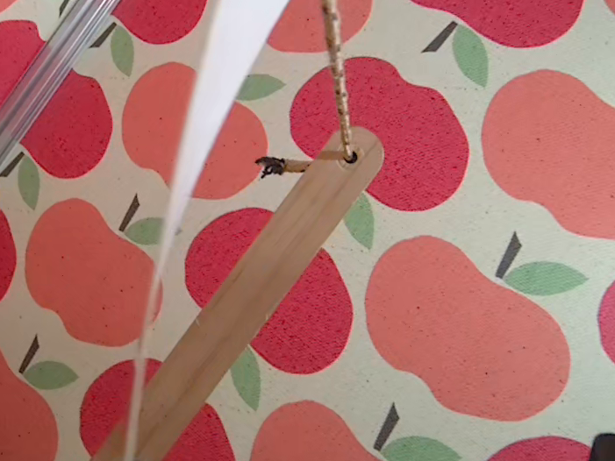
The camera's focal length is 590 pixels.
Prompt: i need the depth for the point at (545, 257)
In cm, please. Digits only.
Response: 70.5

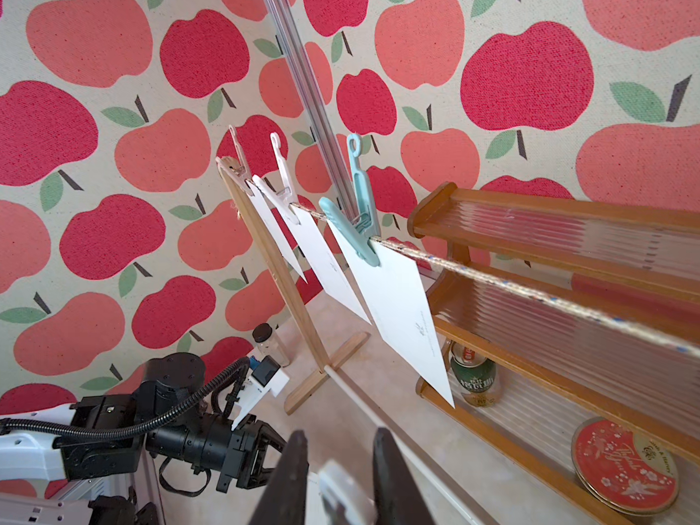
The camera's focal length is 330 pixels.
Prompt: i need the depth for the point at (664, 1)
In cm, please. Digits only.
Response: 35.0

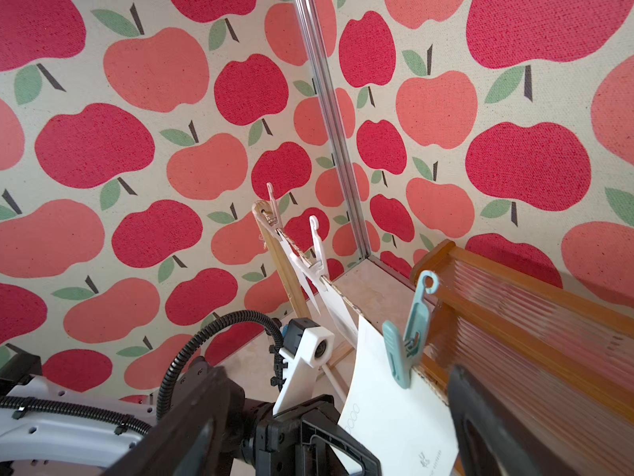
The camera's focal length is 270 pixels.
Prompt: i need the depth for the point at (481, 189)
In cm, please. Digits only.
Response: 49.3

